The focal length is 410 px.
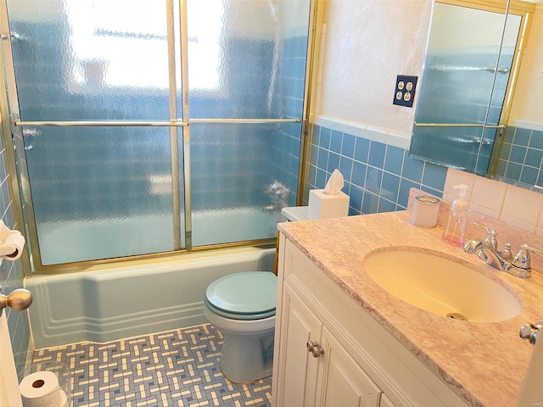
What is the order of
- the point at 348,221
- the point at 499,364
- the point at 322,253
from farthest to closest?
the point at 348,221 > the point at 322,253 > the point at 499,364

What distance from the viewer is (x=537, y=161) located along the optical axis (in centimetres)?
113

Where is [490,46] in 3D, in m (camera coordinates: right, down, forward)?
(0.69, -0.49, 1.28)

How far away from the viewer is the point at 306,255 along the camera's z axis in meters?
1.20

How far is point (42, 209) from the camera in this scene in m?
1.97

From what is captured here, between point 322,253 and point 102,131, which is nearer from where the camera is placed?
point 322,253

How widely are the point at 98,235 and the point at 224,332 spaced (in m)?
0.86

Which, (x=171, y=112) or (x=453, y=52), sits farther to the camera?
(x=171, y=112)

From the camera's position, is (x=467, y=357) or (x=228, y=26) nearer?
(x=467, y=357)

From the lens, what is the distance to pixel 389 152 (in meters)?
1.70

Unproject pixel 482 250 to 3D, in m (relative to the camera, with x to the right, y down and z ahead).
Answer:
(0.60, 0.13, 1.16)

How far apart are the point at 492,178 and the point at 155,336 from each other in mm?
1791

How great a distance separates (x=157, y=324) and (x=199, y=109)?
3.83ft

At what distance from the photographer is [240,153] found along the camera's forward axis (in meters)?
2.25

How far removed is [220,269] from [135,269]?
45 cm

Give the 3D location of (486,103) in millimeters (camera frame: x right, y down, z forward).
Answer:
(682, -316, 1292)

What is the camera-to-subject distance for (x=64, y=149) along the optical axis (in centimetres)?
192

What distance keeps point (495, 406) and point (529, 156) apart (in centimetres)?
78

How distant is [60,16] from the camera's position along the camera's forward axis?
1745 mm

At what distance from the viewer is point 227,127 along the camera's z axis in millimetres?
2178

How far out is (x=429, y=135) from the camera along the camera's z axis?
1.51m

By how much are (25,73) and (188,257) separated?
3.85 feet

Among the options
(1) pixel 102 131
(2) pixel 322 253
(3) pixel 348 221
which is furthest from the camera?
(1) pixel 102 131
